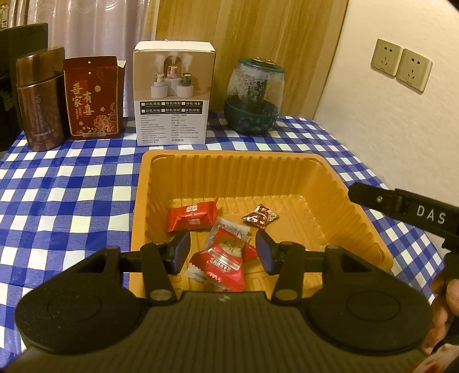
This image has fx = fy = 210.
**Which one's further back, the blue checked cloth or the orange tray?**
The orange tray

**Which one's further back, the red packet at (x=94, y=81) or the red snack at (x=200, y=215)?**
The red packet

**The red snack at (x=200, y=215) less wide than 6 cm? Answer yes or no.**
Yes

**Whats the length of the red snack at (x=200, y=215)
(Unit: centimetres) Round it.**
Approximately 6 cm

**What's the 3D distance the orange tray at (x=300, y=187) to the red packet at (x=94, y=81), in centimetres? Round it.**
Approximately 39 cm

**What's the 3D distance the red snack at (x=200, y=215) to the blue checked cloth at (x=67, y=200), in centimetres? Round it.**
Approximately 20 cm

